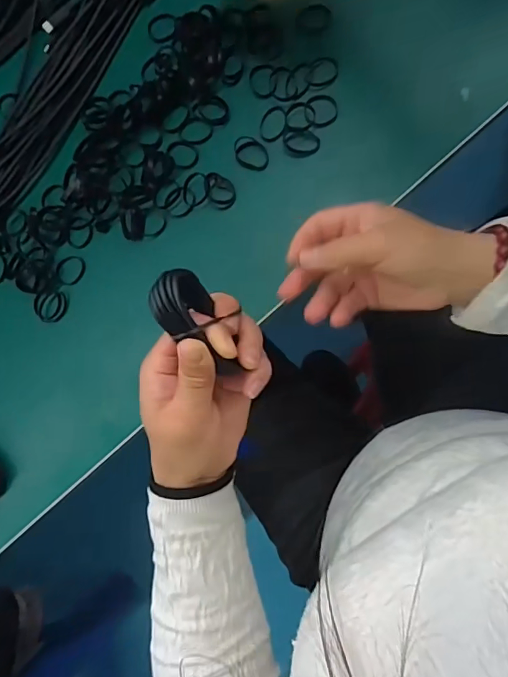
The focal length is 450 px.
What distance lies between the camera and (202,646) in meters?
0.296

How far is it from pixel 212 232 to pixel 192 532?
0.773 ft

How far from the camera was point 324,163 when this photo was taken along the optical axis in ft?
1.199

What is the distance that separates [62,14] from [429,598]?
1.676ft

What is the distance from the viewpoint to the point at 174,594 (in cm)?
29.8

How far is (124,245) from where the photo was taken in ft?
1.283

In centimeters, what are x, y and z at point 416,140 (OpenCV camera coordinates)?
(12.8, -15.5, 35.1)

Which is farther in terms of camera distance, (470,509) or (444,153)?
(444,153)

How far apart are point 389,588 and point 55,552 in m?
0.938

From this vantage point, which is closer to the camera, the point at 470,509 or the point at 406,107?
the point at 470,509

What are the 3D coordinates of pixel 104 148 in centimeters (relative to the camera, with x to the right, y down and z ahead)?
(-13.1, -16.6, 39.0)

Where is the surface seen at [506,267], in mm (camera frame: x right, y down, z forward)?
(156, -44, 275)

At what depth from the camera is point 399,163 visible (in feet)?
1.152

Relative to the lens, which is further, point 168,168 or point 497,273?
point 168,168

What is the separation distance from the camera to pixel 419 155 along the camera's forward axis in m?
0.349

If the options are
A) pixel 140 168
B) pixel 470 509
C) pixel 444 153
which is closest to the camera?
pixel 470 509

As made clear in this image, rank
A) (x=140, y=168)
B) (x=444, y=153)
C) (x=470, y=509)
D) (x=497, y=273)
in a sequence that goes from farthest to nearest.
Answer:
(x=140, y=168), (x=444, y=153), (x=497, y=273), (x=470, y=509)

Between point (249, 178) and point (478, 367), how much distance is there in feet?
1.047

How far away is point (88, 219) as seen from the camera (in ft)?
1.287

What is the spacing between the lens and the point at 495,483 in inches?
8.30

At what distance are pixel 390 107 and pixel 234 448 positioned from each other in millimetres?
295

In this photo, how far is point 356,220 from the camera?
32.0 centimetres

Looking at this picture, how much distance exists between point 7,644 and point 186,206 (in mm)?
862
